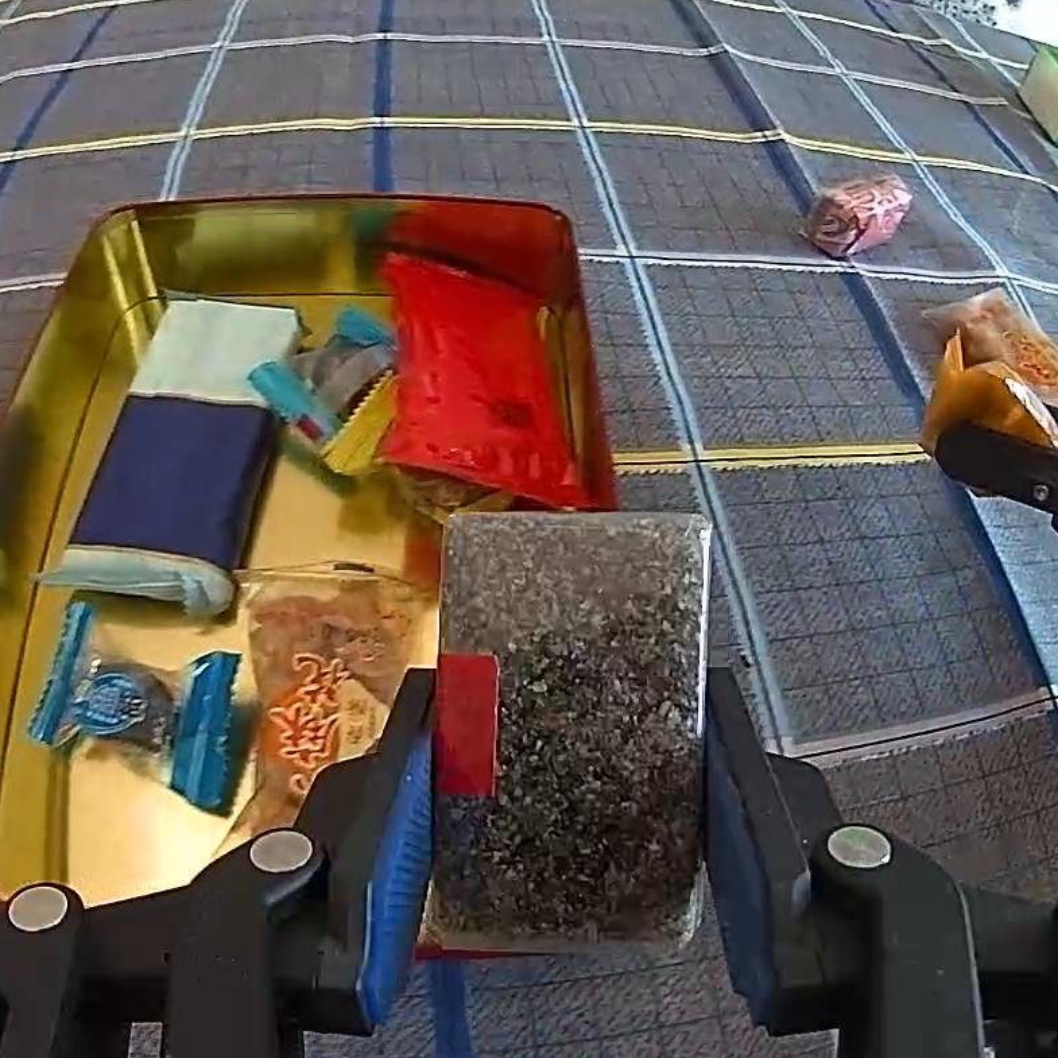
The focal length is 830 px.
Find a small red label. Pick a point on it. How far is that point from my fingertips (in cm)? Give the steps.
Where the fingertips would meet: pixel (570, 698), depth ≈ 13.1 cm
Small red label: pixel (468, 681), depth ≈ 10.2 cm
Ahead = object depth - fingertip depth = 10.2 - 13.1 = -2.9 cm
Right of the fingertips ≈ -1.3 cm
Down from the fingertips ≈ -1.0 cm
Distance = sqrt(ahead^2 + right^2 + down^2) = sqrt((-2.9)^2 + (-1.3)^2 + (-1.0)^2) = 3.3 cm
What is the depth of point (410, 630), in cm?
22.4
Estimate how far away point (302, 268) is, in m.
0.294
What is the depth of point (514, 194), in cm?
36.4
